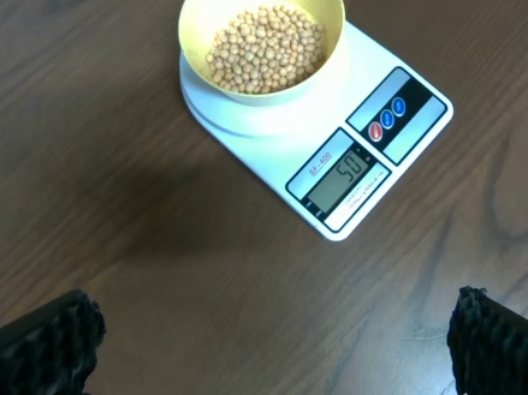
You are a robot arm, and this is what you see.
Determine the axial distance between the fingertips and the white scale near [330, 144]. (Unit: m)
0.223 meters ahead.

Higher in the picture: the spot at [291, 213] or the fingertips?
In the picture, the spot at [291, 213] appears higher than the fingertips.

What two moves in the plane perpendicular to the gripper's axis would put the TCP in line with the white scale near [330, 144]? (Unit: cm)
Move 4.2 centimeters to the right and 4.1 centimeters down.

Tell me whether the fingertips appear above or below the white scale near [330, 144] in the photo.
In the photo, the fingertips are below the white scale near [330, 144].

